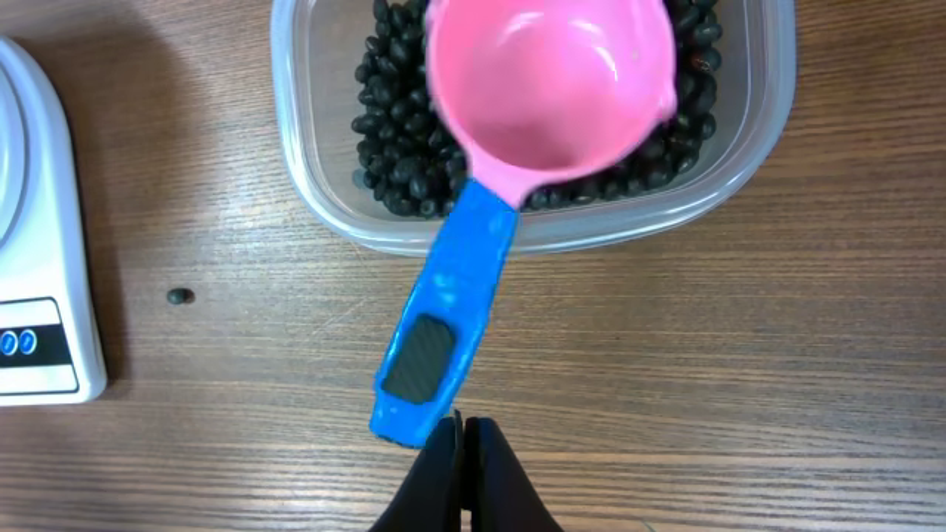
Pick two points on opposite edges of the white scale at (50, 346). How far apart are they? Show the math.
Real span ~ 17.4 cm
Edges: (53, 90), (53, 402)
Apparent span = 402 - 90 = 312 px
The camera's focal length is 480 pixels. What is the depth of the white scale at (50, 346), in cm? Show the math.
Distance from the camera = focal length * real span / apparent span = 480 * 17.4 / 312 = 26.8 cm
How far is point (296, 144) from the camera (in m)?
0.166
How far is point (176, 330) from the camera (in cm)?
26.8
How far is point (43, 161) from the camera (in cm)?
25.3
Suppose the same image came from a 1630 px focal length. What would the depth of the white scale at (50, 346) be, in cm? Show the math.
Distance from the camera = focal length * real span / apparent span = 1630 * 17.4 / 312 = 90.9 cm
